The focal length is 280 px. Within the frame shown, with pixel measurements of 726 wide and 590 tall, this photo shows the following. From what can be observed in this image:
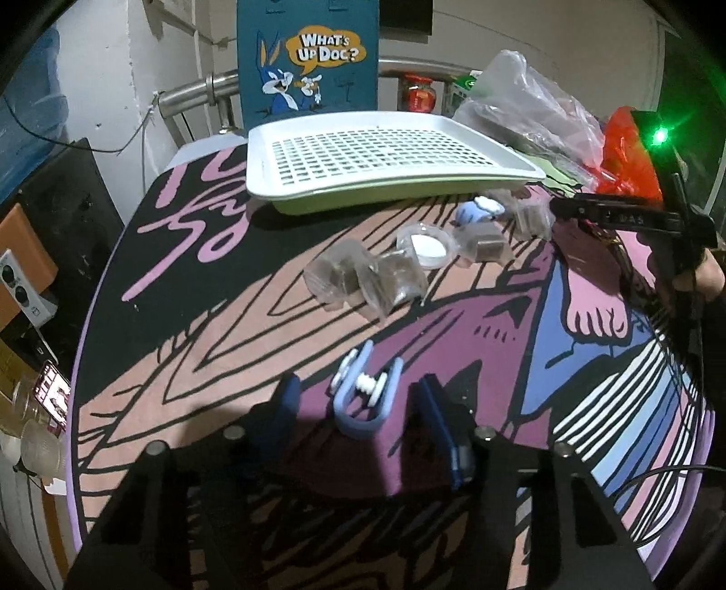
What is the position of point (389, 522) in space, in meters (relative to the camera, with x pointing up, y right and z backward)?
(-0.087, 0.012, -0.088)

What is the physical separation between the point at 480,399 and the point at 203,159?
0.441 meters

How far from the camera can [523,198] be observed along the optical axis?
10.49 inches

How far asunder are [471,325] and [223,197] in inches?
10.16

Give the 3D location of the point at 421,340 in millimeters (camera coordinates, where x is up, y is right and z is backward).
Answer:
(-18, 33, -145)

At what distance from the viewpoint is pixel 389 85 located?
1.689 feet

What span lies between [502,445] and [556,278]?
0.170 metres

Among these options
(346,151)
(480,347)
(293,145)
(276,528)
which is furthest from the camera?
(293,145)

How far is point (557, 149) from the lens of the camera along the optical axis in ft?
1.160

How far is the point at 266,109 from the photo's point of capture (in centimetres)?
38.7

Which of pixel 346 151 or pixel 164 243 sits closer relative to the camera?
pixel 164 243

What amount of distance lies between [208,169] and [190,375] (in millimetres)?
304

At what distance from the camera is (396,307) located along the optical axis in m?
0.160

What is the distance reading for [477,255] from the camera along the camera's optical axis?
18.1cm

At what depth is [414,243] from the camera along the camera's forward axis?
19.0 cm

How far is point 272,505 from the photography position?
91 mm

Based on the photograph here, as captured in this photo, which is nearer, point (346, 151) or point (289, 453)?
point (289, 453)
